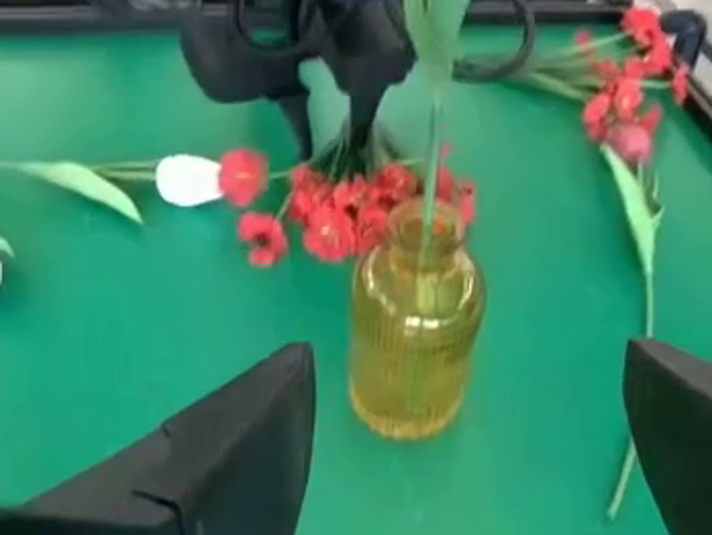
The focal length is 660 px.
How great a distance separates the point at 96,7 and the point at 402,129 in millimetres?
326

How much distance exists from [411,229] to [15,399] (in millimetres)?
236

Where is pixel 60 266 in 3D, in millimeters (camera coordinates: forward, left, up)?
(429, 183, 1)

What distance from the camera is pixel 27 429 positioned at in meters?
0.35

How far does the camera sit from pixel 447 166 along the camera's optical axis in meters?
0.50

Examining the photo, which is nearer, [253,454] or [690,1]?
[253,454]

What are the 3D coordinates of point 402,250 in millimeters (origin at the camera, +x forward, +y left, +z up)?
(278, -20, 7)

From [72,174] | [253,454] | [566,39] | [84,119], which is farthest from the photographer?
[566,39]

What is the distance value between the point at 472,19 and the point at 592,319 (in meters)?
0.38

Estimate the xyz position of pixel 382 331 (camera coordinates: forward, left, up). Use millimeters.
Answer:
(294, -12, -28)

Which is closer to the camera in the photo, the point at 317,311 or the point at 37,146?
the point at 317,311

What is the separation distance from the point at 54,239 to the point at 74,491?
1.373 ft

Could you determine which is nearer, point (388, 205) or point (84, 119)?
point (388, 205)

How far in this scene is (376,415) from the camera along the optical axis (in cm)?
34.1

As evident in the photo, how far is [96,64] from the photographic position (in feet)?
1.95

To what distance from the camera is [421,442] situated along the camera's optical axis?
13.63 inches

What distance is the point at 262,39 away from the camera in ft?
1.36

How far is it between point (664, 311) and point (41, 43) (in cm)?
56.8

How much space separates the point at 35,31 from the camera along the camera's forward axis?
632 mm

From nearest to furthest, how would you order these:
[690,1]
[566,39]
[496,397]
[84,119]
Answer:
[496,397] < [84,119] < [566,39] < [690,1]

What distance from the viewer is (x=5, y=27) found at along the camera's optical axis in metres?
0.63

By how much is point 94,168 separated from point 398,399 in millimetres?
289

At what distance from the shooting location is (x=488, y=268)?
1.412ft
